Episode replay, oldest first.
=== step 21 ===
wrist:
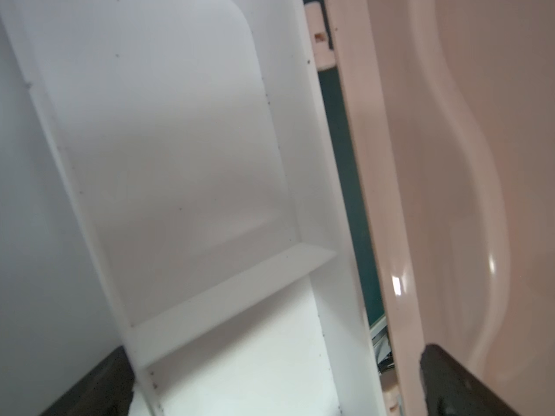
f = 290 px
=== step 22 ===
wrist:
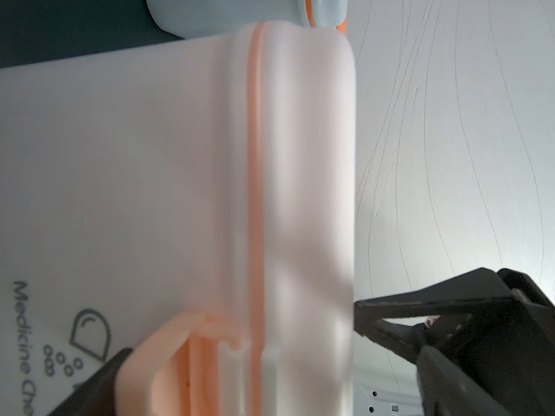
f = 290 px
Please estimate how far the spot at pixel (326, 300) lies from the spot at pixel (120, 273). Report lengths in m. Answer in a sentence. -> It's about 0.064 meters.
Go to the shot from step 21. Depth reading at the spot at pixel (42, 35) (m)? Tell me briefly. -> 0.079 meters from the camera.
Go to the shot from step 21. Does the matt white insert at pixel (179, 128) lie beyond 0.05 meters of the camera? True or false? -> True.
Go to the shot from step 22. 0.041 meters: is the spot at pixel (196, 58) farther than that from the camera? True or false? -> True.
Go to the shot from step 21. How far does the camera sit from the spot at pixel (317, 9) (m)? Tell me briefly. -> Somewhere near 0.095 meters.
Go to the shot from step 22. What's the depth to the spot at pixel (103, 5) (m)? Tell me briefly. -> Maybe 0.180 meters.
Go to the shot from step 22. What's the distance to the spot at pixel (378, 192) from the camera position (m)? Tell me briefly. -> Estimated at 0.644 meters.
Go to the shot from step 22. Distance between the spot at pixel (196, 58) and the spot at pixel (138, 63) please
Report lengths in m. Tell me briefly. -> About 0.018 meters, straight-line.
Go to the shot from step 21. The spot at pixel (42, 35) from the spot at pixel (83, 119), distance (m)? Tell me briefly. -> Looks like 0.023 meters.
